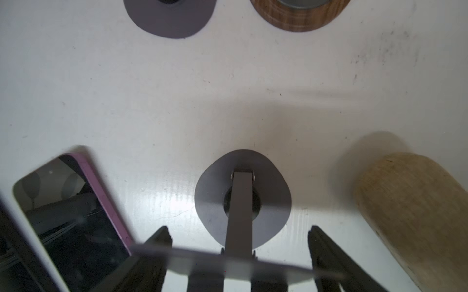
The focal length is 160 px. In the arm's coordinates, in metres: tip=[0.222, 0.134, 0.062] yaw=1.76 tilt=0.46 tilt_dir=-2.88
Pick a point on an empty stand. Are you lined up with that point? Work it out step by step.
Empty stand: at (215, 195)
Spot straight below the gripper: (237, 237)
Offset right in the picture ≈ -0.022 m
Offset up in the picture ≈ 0.007 m
Picture right, in the arm's axes = (cos(yaw), sin(yaw)) = (cos(1.76), sin(1.76)) = (-0.188, 0.982)
Picture up, in the arm's axes = (-sin(yaw), cos(yaw)) = (-0.982, -0.188)
Move = offset right * picture right + offset up * picture up = -0.022 * (-0.188, 0.982) + 0.007 * (-0.982, -0.188) = (-0.003, -0.023) m
Target = tip + move = (0.222, 0.134) + (-0.003, -0.023) = (0.219, 0.111) m
Length of the move = sqrt((-0.003)^2 + (-0.023)^2) = 0.023 m
Lined up (within 0.02 m)? 0.023 >= 0.02, so no
